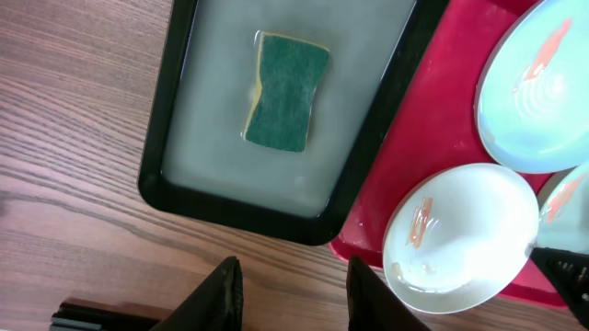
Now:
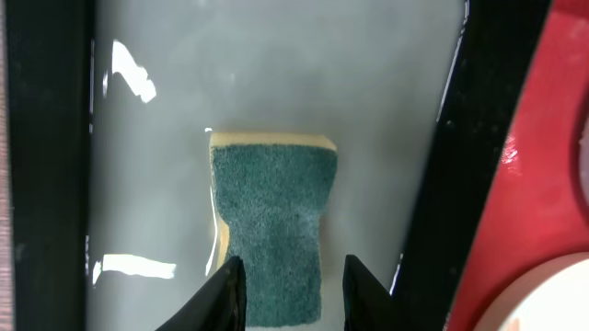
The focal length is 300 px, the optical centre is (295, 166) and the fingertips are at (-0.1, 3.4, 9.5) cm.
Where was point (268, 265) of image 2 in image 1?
[281, 109]
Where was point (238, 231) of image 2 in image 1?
[267, 88]
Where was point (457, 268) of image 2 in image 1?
[383, 133]
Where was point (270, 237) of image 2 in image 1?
[285, 93]
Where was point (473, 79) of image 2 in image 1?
[415, 28]
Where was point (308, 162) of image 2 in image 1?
[313, 54]
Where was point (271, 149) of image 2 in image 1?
[294, 42]
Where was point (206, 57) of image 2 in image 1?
out of view
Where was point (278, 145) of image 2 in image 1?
[298, 41]
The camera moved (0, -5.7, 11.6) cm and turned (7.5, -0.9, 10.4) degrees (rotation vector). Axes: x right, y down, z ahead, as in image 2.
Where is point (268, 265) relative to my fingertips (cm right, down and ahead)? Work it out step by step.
Match in image 1: (281, 109)
Lens distortion: small
Without the rotation = (281, 109) rotated by (-7.5, 0.9, -10.4) degrees = (280, 152)
Shift in y = 152 - 265 = -113 px
Pixels from centre = 152 - 166 = -14 px
Depth = (focal length · move down - pixels from centre · move ahead) / shift = (300 · (-5.7) - (-14) · 11.6) / (-113) = (-1710 - (-162.4)) / (-113) = -1547.6 / (-113) = 13.7 cm
Right of the camera = (x - centre x) · depth / focal length = (268 - 295) · 13.7 / 300 = -1.2 cm
Down from the camera = (y - centre y) · depth / focal length = (265 - 166) · 13.7 / 300 = 4.5 cm
Offset = (right, down, depth) - fingertips = (-1.2, 4.5, 13.7) - (-0.1, 3.4, 9.5) = (-1.1, 1.1, 4.2) cm
Is that point where the fingertips would close? no
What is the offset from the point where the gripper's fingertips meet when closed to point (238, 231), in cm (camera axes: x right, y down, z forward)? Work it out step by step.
Match in image 1: (267, 88)
Lens distortion: small
Without the rotation = (267, 88) rotated by (-7.5, 0.9, -10.4) degrees = (263, 134)
Shift in y = 134 - 231 = -97 px
Pixels from centre = 134 - 166 = -32 px
Depth = (focal length · move down - pixels from centre · move ahead) / shift = (300 · (-5.7) - (-32) · 11.6) / (-97) = (-1710 - (-371.2)) / (-97) = -1338.8 / (-97) = 13.8 cm
Right of the camera = (x - centre x) · depth / focal length = (238 - 295) · 13.8 / 300 = -2.6 cm
Down from the camera = (y - centre y) · depth / focal length = (231 - 166) · 13.8 / 300 = 3.0 cm
Offset = (right, down, depth) - fingertips = (-2.6, 3.0, 13.8) - (-0.1, 3.4, 9.5) = (-2.5, -0.4, 4.3) cm
Is that point where the fingertips would close? no
